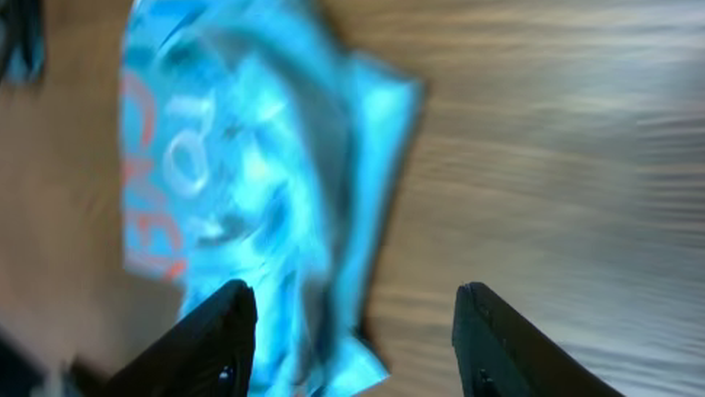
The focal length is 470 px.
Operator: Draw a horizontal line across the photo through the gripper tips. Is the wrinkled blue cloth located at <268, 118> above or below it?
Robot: above
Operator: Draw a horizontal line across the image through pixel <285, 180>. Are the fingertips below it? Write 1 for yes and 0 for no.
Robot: 1
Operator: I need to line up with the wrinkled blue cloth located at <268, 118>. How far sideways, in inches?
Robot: 1.6 inches to the left
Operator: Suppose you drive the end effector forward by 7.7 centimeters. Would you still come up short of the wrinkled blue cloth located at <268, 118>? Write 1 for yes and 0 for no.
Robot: 1
